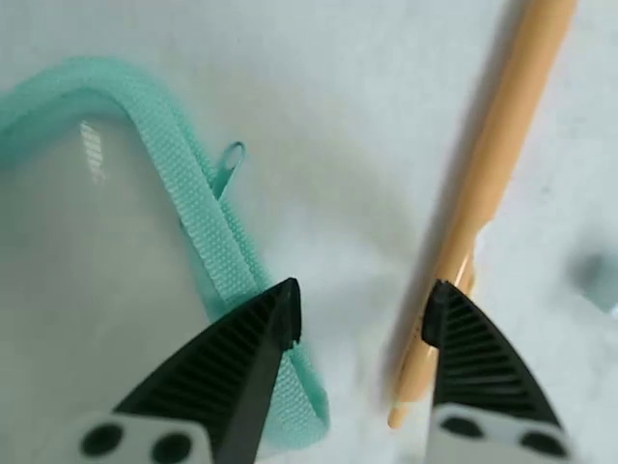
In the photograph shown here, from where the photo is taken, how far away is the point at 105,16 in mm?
129

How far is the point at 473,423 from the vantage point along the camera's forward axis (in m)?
0.076

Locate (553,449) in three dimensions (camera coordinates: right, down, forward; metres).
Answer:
(0.039, 0.036, 0.072)

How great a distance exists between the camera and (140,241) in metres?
0.149

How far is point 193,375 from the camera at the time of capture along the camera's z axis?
9.1 centimetres

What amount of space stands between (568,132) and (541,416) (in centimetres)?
9.0

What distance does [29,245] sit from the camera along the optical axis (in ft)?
0.491

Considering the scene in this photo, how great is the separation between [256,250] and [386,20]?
8.2cm

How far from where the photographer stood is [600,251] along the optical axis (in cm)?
14.3

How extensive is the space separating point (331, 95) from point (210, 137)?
40 mm

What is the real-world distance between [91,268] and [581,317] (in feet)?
0.556

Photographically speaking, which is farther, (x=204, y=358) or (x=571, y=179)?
(x=571, y=179)

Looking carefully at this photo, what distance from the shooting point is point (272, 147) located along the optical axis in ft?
0.452

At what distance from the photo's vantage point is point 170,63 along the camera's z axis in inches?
5.20

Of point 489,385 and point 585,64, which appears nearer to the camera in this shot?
point 489,385

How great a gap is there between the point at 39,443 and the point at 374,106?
0.182 meters

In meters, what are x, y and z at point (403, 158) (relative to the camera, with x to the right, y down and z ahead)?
(0.027, -0.023, 0.137)

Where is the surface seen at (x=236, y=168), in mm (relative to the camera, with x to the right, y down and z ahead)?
(-27, -20, 140)

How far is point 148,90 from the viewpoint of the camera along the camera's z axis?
0.433ft

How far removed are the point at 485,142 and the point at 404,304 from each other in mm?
59
